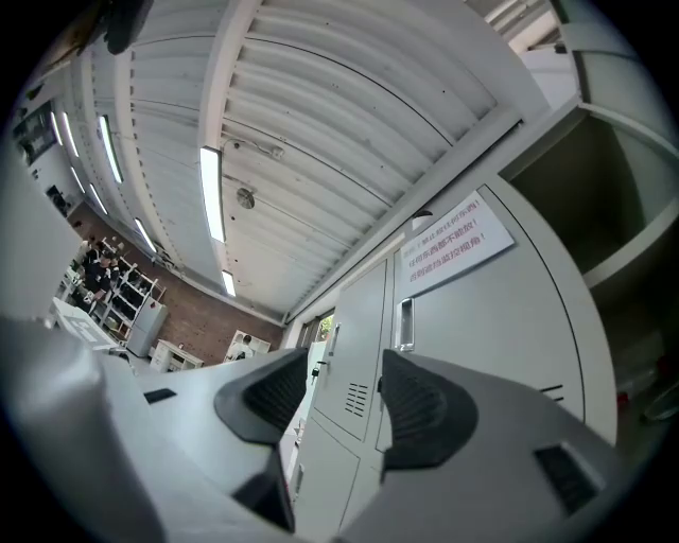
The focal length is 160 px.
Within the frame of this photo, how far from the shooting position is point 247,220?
1.86 metres

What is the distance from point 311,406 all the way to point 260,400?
19.99 inches

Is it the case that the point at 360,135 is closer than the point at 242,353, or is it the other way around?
the point at 360,135

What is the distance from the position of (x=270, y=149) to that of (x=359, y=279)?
4.710ft

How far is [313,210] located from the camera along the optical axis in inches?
63.26

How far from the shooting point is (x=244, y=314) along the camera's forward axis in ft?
13.78

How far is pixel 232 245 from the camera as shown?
2.38 metres

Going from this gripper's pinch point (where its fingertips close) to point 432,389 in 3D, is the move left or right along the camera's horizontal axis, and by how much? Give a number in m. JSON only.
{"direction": "right", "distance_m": 0.043}

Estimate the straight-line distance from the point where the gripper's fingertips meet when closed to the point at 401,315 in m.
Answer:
0.22

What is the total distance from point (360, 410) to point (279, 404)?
0.28 m

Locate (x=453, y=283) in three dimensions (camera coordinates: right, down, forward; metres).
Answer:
(0.168, 0.017, 0.218)

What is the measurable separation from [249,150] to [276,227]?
0.94 meters

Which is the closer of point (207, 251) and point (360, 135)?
point (360, 135)

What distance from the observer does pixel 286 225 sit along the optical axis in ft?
6.01

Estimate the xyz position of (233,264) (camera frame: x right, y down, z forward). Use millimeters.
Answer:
(-2237, -168, 2902)

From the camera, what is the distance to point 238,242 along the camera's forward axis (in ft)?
7.49

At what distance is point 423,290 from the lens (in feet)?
0.87

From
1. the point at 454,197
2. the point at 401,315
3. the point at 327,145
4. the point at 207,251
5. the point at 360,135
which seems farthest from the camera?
the point at 207,251

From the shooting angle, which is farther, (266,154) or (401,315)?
(266,154)

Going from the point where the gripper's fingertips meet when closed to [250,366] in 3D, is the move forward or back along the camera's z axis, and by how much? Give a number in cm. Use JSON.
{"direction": "back", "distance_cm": 4.5}

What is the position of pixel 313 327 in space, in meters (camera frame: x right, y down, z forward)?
(-0.647, 1.173, 3.325)

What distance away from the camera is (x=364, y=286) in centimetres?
48.4

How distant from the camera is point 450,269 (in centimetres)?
23.0

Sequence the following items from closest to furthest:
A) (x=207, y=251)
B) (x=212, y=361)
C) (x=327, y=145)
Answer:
(x=327, y=145), (x=207, y=251), (x=212, y=361)

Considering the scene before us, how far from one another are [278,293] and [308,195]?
2.63m

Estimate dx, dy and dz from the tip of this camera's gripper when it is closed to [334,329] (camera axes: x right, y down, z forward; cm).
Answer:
(-2.3, 14.0, 42.4)

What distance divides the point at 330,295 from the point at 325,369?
1937 mm
